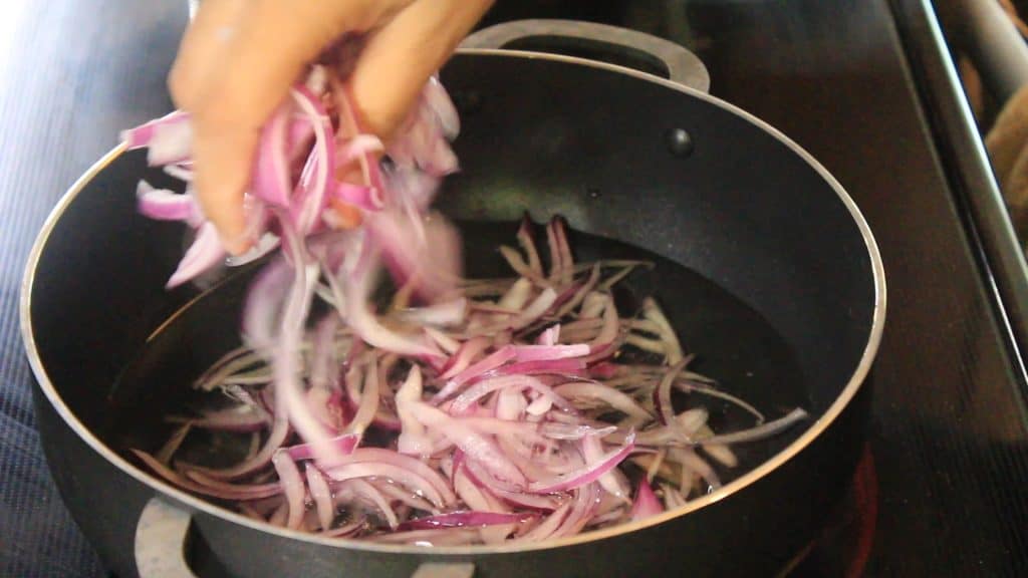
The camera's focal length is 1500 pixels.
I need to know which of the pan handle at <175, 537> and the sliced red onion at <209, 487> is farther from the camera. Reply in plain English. As for the pan handle at <175, 537> and the sliced red onion at <209, 487>, the farther away is the sliced red onion.
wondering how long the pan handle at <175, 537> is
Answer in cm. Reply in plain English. Along its longest axis, the pan handle at <175, 537> measures 9.7 centimeters.
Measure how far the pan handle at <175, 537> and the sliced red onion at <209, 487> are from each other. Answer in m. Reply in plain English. In the real scene, the pan handle at <175, 537> and the sliced red onion at <209, 487> are separated by 0.106 meters, point to point.
